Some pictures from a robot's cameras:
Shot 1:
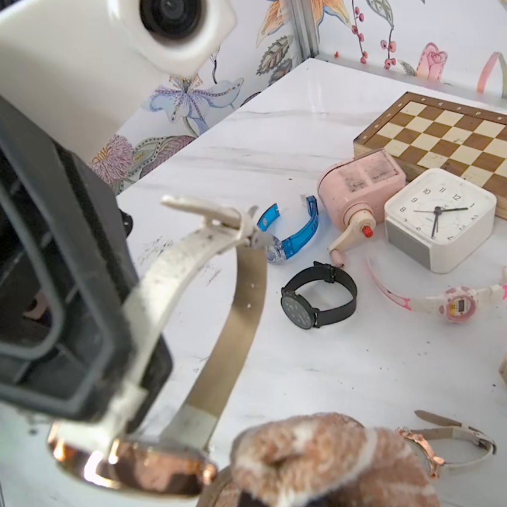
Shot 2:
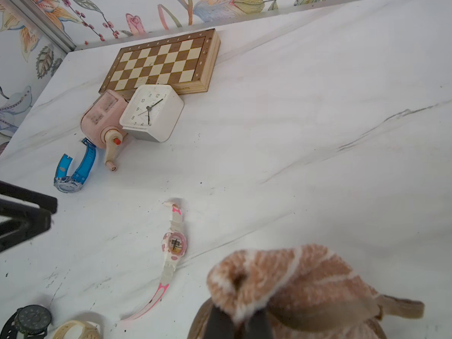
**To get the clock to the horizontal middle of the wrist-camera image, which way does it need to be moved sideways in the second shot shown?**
right

